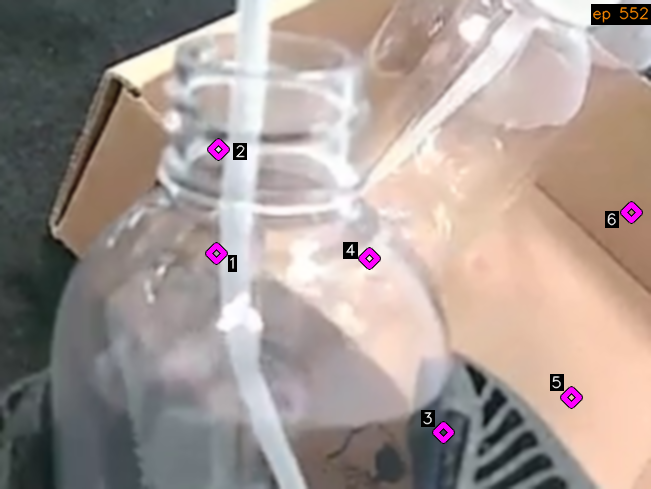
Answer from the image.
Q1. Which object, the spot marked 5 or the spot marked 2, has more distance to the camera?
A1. Of the spot marked 5 and the spot marked 2, the more distant from the viewpoint is the spot marked 5.

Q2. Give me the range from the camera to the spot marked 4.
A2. The z-distance from the camera to the spot marked 4 is 12.1cm.

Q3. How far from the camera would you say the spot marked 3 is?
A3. The z-distance from the camera to the spot marked 3 is 12.6cm.

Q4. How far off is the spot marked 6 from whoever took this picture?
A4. The distance between the lens and the spot marked 6 is 31.5cm.

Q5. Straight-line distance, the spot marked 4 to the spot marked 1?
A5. The straight-line distance between the spot marked 4 and the spot marked 1 is 1.8cm.

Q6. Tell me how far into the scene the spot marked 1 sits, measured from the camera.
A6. The estimated depth of the spot marked 1 from the camera is 11.4cm.

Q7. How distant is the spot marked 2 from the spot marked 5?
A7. The actual distance between the spot marked 5 and the spot marked 2 is close to 19.4cm.

